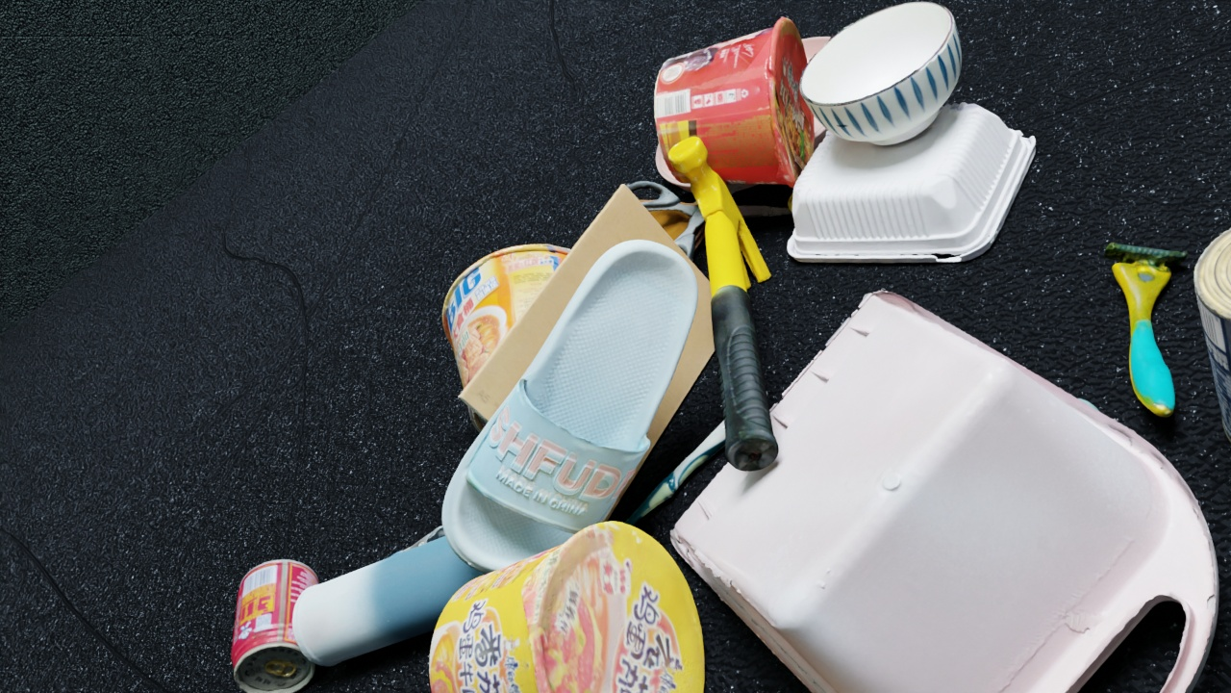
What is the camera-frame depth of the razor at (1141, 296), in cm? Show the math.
Edge pixels: (1161, 248), (1149, 411)
Real size across the view ~ 9.2 cm
Size in the image = sqrt((1161 - 1149)**2 + (411 - 248)**2) = 163 px
Focal length ~ 880 px
Depth = focal length * real size / size in the image = 880 * 9.2 / 163 = 49.7 cm
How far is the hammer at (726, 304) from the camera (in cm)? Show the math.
Edge pixels: (697, 136), (766, 468)
Real size across the view ~ 24.4 cm
Size in the image = sqrt((766 - 697)**2 + (468 - 136)**2) = 339 px
Depth = focal length * real size / size in the image = 880 * 24.4 / 339 = 63.3 cm
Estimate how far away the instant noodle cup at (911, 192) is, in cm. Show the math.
Edge pixels: (797, 180), (1023, 180)
Real size across the view ~ 17.8 cm
Size in the image = 1023 - 797 = 226 px
Depth = focal length * real size / size in the image = 880 * 17.8 / 226 = 69.3 cm
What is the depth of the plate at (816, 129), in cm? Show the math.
Edge pixels: (654, 169), (829, 39)
Real size across the view ~ 22.4 cm
Size in the image = sqrt((829 - 654)**2 + (169 - 39)**2) = 218 px
Depth = focal length * real size / size in the image = 880 * 22.4 / 218 = 90.4 cm
